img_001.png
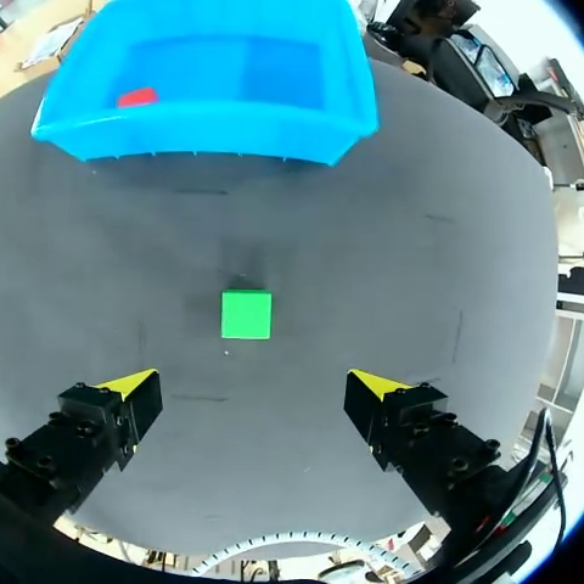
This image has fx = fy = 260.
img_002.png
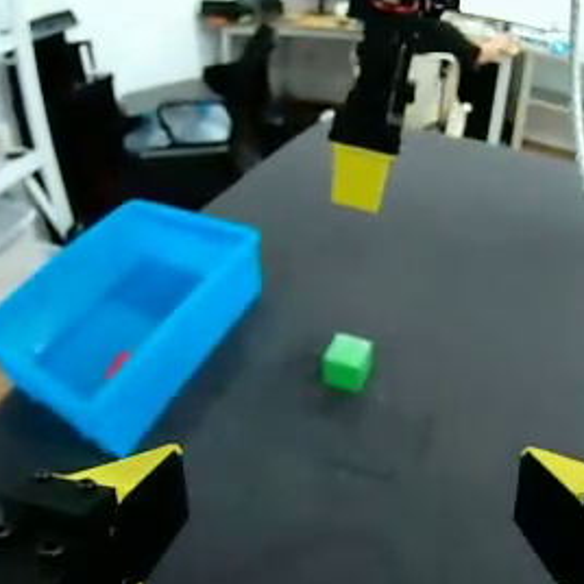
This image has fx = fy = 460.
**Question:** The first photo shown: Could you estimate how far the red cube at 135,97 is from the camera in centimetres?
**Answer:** 13.7cm or so.

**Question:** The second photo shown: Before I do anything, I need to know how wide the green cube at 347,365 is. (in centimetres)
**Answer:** About 4.1cm.

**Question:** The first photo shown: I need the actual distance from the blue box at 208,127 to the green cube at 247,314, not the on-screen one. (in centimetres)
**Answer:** Estimated: 11.7cm.

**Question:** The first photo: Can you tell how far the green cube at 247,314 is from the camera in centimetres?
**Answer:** Depth: 15.6cm.

